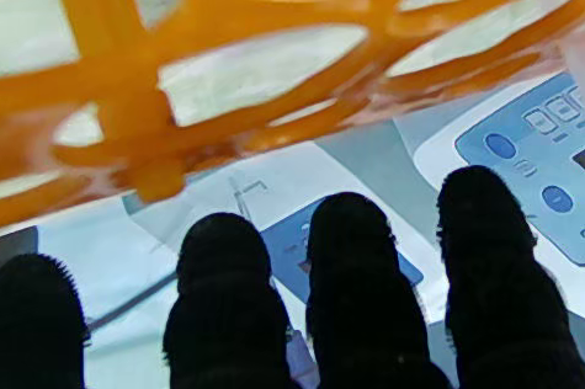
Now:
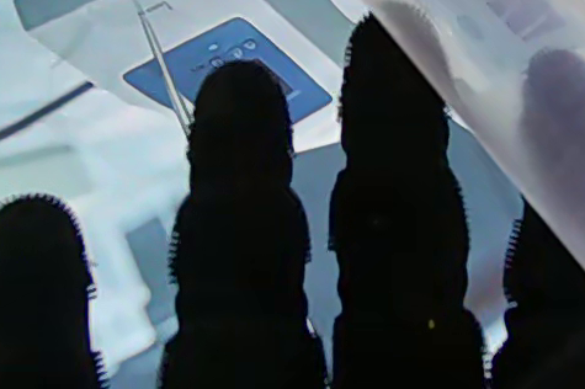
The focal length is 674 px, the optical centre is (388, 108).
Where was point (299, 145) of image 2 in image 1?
hidden
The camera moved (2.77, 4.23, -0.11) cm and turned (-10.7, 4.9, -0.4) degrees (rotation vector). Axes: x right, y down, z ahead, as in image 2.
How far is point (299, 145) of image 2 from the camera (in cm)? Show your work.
Match in image 1: hidden, so can't triangulate
Depth ≈ 54.9 cm
